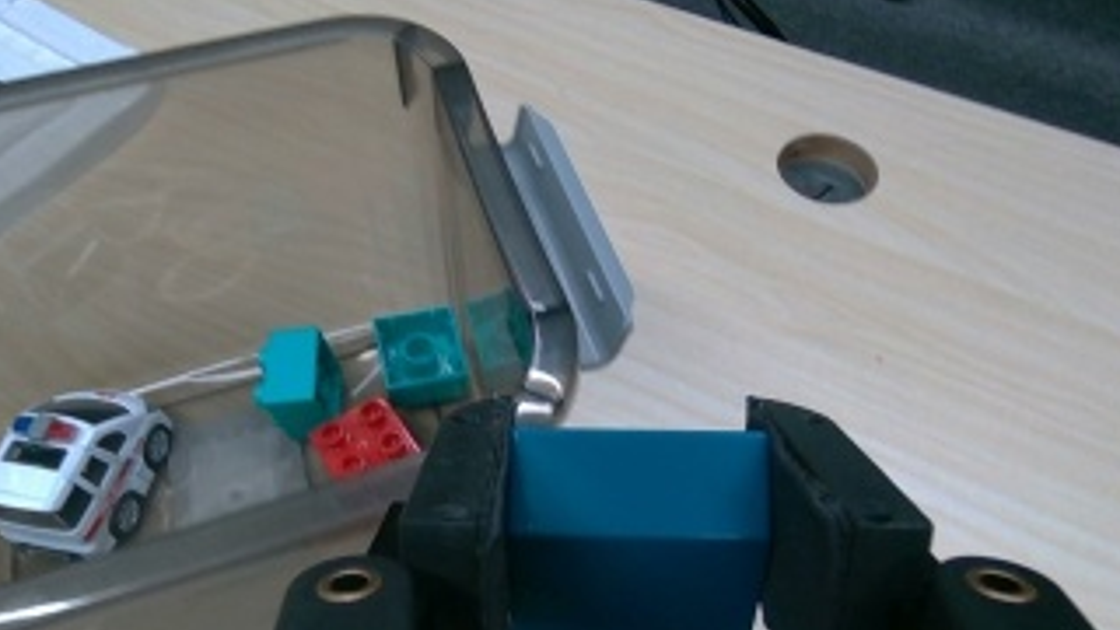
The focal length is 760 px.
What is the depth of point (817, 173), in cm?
39.4
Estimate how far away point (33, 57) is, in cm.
41.6
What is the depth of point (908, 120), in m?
0.397
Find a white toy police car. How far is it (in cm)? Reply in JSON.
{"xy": [78, 456], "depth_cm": 25.7}
